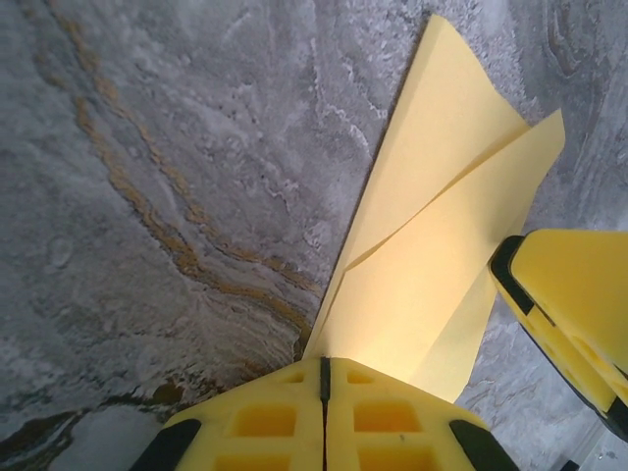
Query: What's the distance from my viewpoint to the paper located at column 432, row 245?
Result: ~110 millimeters
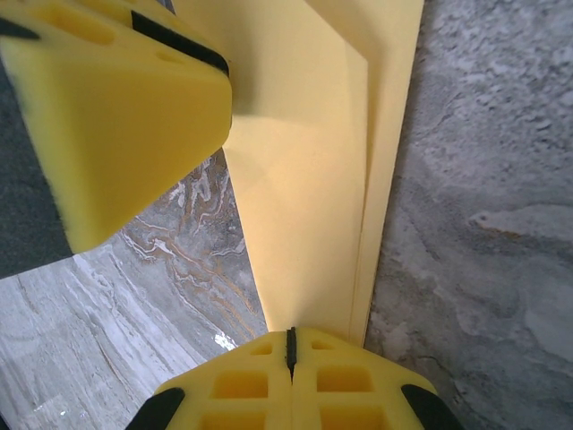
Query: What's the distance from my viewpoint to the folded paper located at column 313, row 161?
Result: ~80 millimeters
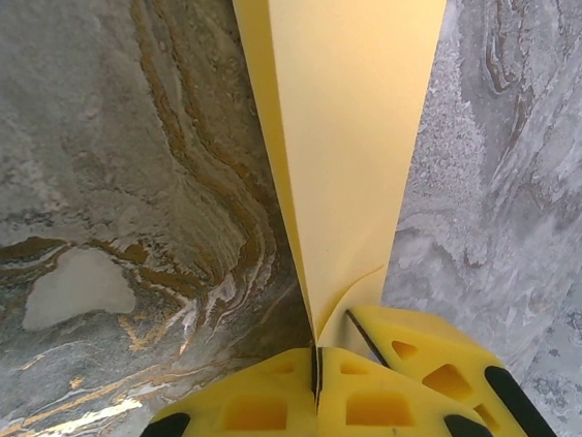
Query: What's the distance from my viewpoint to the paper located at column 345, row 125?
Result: ~108 millimeters
